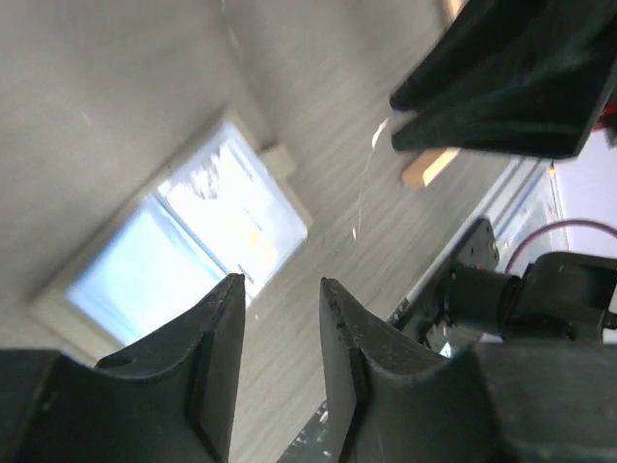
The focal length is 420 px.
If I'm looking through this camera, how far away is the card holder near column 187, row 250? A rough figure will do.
23 centimetres
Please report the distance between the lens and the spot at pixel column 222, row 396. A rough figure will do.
11 centimetres
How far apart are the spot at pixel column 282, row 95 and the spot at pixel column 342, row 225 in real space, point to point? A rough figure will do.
11 centimetres
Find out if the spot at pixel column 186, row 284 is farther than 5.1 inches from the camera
yes
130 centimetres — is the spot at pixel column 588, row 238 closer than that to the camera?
yes
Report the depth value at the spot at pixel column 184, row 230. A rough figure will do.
23 centimetres
